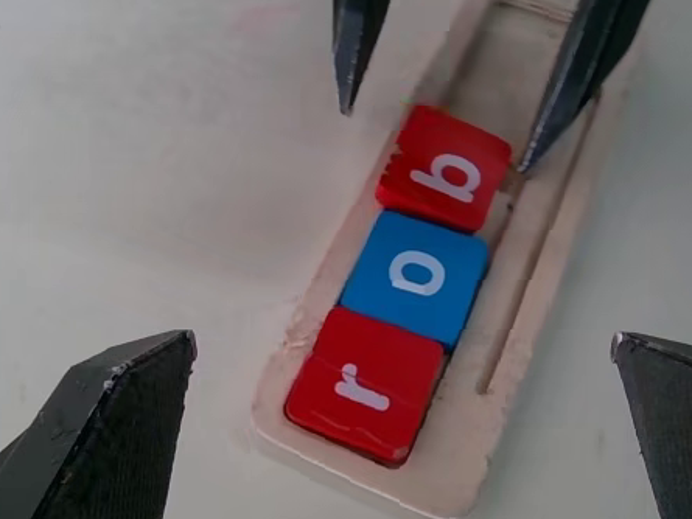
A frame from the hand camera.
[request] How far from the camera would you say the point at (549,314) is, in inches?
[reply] 6.4 inches
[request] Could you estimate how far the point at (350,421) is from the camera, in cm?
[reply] 14.4 centimetres
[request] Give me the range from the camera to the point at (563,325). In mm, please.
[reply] 161 millimetres
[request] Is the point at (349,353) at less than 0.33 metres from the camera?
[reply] yep
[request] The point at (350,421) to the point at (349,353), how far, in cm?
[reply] 1.7 centimetres
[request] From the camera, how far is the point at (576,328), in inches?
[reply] 6.3 inches
